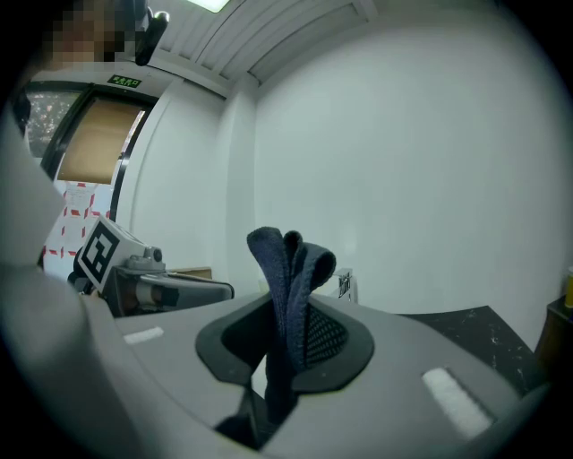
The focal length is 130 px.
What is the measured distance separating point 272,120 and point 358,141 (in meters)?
0.672

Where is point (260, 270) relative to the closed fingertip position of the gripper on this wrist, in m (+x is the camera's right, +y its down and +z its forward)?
(-0.162, 0.209, 0.674)

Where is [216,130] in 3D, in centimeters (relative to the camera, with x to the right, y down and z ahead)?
(-64.2, -85.8, 97.2)

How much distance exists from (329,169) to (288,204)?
0.831ft

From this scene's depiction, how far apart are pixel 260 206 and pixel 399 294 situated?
0.788 metres

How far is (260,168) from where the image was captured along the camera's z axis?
838mm

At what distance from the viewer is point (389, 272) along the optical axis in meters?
0.376

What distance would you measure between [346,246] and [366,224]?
109mm

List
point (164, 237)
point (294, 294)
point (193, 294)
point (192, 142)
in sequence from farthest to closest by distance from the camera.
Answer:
point (192, 142) → point (164, 237) → point (193, 294) → point (294, 294)

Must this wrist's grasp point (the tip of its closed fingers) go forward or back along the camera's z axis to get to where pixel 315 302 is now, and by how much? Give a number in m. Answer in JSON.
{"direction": "back", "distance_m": 0.026}

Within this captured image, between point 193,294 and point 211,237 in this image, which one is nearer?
point 193,294

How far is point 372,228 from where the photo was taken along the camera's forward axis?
42.6 centimetres

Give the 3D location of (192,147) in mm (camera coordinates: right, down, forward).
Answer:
(-735, -611, 828)

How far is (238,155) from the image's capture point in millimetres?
796

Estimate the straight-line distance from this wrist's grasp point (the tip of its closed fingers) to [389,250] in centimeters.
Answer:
43.9

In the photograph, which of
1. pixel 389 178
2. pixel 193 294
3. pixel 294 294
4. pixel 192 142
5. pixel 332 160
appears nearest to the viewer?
pixel 294 294

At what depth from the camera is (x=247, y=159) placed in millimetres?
842

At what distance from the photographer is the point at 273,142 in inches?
30.92

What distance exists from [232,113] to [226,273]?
115.4 centimetres

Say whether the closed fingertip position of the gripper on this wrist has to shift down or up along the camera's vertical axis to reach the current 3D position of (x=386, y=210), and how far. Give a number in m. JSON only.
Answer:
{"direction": "up", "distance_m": 0.109}

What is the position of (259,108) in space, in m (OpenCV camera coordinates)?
(-0.258, -1.052, 0.959)

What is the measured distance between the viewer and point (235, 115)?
0.806 m

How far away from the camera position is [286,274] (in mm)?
93

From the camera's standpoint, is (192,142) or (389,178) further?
(192,142)

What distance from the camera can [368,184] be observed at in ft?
1.442

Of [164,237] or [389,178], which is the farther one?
[164,237]

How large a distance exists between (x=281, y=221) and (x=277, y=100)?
3.073ft
